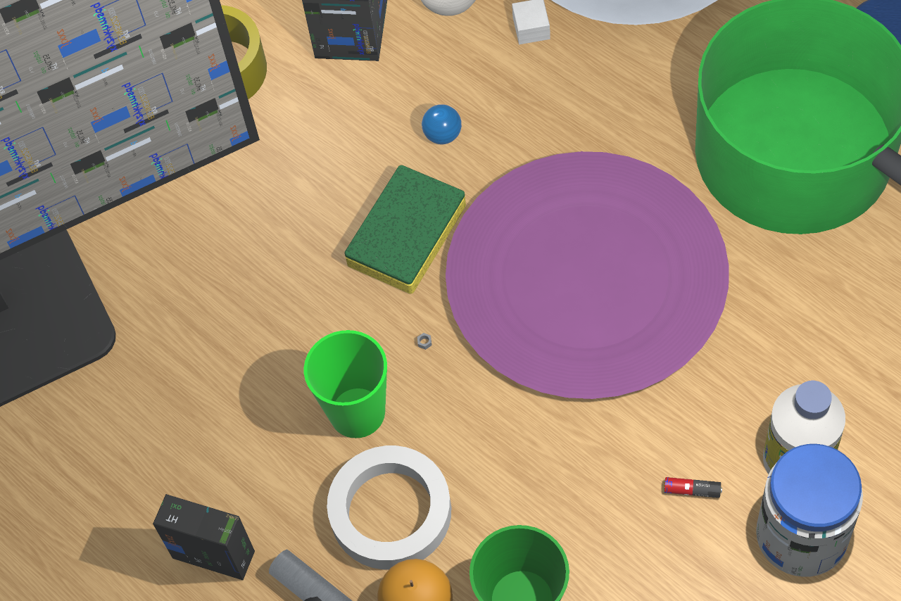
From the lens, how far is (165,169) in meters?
1.704

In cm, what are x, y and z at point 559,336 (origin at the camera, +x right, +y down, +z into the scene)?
(10.2, 3.4, 173.3)

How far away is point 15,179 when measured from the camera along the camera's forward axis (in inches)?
63.40

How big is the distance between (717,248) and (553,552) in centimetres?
36.3

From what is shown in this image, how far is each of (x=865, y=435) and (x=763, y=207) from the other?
0.238 metres

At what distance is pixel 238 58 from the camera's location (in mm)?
1916

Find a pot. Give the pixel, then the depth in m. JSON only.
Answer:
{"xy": [799, 115], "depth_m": 1.832}

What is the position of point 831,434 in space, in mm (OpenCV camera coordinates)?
(324, 114, 1566)

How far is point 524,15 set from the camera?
6.190ft

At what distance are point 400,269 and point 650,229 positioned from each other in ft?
0.806

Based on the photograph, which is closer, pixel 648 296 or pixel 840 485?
pixel 840 485

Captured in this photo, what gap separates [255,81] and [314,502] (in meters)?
0.464

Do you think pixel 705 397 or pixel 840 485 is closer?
pixel 840 485

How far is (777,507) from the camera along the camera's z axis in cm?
152.3

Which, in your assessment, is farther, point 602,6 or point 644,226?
point 602,6

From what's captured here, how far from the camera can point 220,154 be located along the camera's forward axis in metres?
1.727

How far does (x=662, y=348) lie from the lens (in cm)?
171.3

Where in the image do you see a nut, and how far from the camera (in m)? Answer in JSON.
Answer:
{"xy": [422, 337], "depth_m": 1.743}

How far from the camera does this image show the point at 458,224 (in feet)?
5.917
